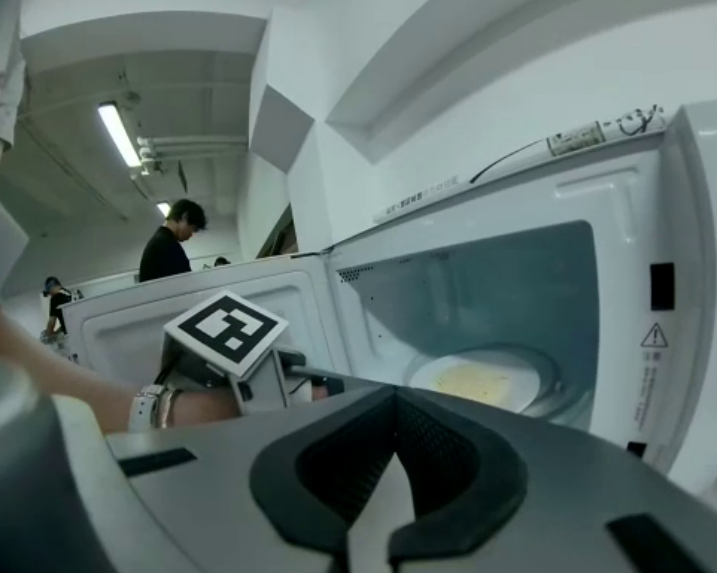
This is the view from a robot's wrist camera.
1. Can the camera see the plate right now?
yes
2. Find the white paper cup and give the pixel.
not in the image
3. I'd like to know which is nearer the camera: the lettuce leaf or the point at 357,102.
no lettuce leaf in this image
